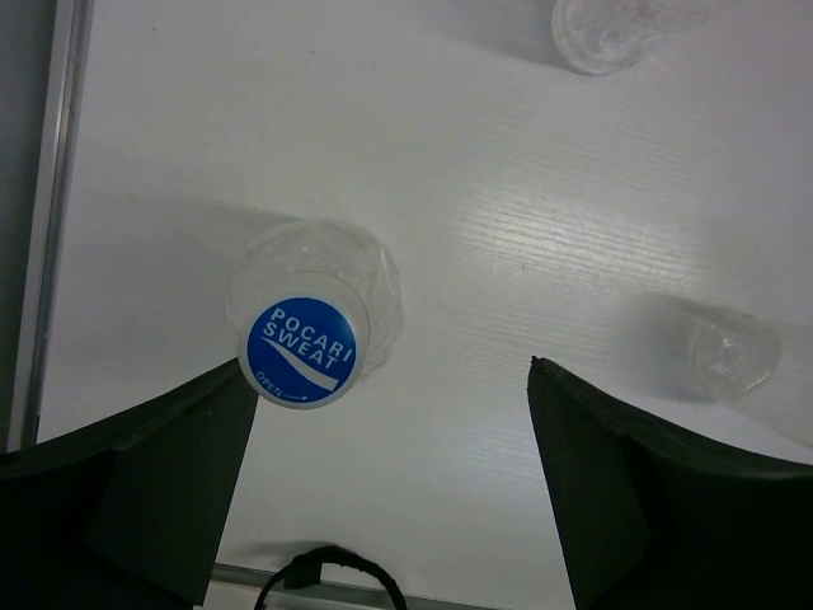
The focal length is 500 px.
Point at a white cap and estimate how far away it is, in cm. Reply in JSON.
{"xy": [302, 343], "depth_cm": 11.6}
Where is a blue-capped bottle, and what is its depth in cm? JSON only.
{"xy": [314, 301], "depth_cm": 11.5}
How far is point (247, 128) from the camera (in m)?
0.306
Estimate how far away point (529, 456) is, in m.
0.356
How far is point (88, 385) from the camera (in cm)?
32.4
